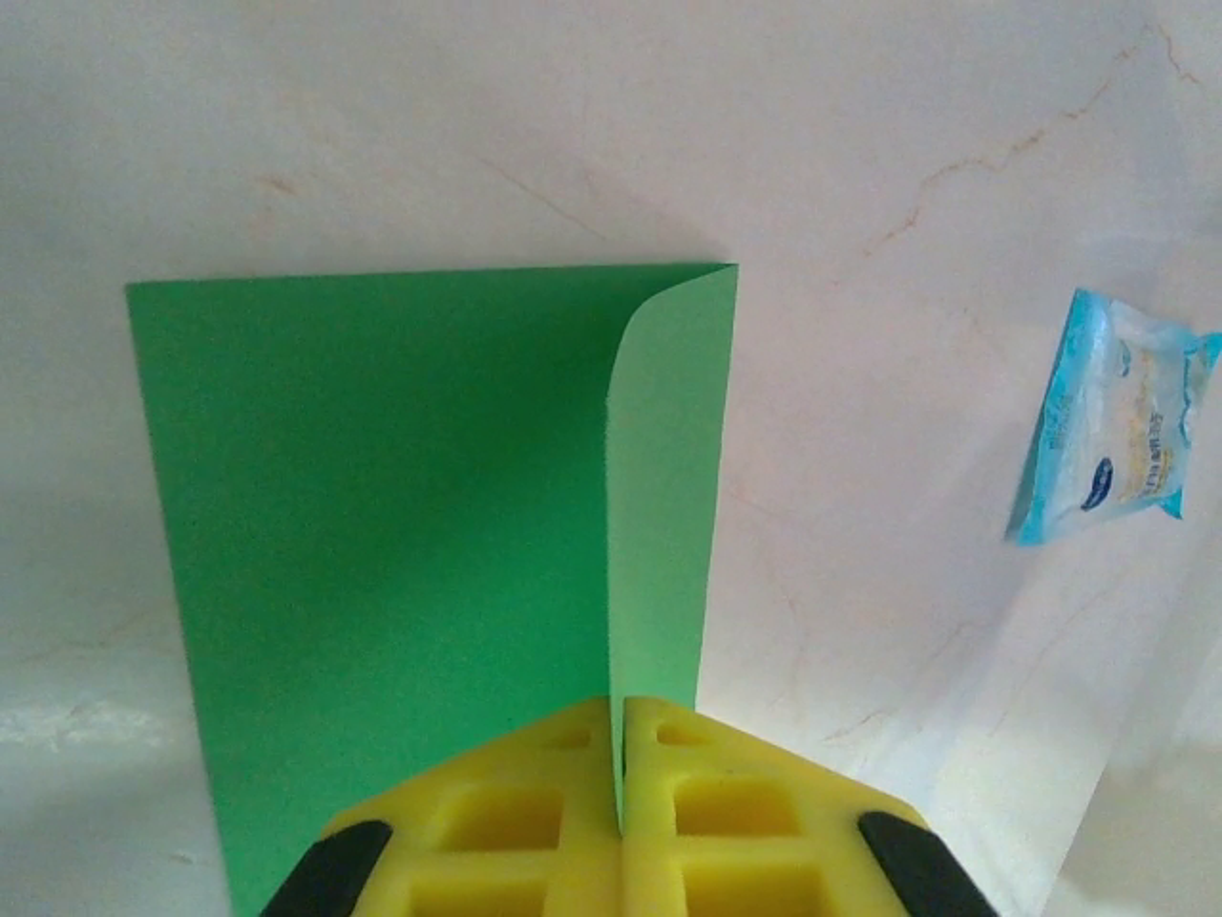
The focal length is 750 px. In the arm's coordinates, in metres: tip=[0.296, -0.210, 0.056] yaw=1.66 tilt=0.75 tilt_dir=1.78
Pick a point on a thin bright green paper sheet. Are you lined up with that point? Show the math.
Thin bright green paper sheet: pixel (384, 554)
Where the gripper would land if it went straight down: (465, 619)
Gap right in the picture ~ -0.011 m
Gap up in the picture ~ 0.015 m
Picture right, in the arm's axes = (cos(yaw), sin(yaw)) = (cos(1.66), sin(1.66)) = (-0.089, 0.996)
Picture up, in the arm's axes = (-sin(yaw), cos(yaw)) = (-0.996, -0.089)
Move = gap right * picture right + gap up * picture up = -0.011 * (-0.089, 0.996) + 0.015 * (-0.996, -0.089) = (-0.014, -0.012) m
Goal = tip + move = (0.296, -0.210) + (-0.014, -0.012) = (0.282, -0.222) m
Length of the move = sqrt((-0.014)**2 + (-0.012)**2) = 0.018 m
Lined up (within 0.02 m)? 0.018 < 0.02, so yes
